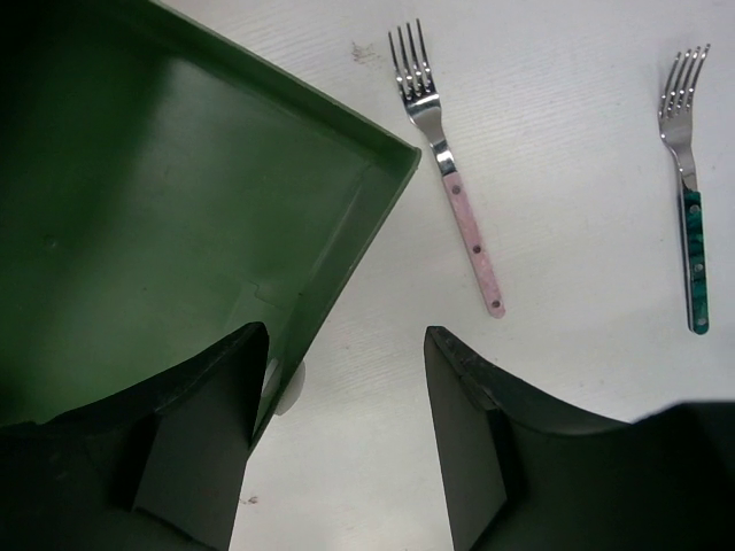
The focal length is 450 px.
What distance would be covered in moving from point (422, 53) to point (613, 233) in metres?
0.195

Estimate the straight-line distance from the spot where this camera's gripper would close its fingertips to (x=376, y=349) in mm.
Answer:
204

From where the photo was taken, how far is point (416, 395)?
0.361 meters

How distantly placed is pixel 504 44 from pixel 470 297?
0.179 meters

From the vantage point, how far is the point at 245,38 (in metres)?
0.293

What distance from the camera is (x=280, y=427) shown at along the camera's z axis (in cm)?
36.2

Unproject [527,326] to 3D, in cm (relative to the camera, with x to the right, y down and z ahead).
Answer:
(13.0, 3.4, 35.2)

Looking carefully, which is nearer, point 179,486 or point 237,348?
point 179,486

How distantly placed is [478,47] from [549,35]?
0.163 feet

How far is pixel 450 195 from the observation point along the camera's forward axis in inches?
12.45

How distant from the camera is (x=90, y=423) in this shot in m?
0.069

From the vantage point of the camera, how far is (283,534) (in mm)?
386

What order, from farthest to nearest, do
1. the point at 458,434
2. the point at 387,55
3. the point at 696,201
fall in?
1. the point at 696,201
2. the point at 387,55
3. the point at 458,434

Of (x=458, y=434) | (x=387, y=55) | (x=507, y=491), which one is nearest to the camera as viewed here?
(x=507, y=491)

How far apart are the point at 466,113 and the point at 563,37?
0.082 metres

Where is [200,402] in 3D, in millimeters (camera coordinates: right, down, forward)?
(-33, 24, 91)

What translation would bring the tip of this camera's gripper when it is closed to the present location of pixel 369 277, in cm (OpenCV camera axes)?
(1.0, -2.1, 18.7)

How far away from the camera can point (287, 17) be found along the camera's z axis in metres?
0.292

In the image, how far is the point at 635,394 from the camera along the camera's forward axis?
1.219 ft

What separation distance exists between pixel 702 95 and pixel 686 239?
0.102 metres

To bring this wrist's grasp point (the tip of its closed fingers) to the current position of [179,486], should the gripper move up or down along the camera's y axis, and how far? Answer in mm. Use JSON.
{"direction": "down", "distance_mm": 20}

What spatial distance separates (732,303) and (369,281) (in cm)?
29.3

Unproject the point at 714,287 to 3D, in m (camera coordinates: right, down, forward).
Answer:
(0.280, 0.004, 0.352)

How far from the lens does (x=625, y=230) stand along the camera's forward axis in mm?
338

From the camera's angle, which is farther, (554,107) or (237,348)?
(554,107)

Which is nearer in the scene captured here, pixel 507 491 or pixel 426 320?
pixel 507 491

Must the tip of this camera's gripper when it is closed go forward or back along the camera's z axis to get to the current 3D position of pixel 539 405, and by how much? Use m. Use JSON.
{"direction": "back", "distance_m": 0.069}
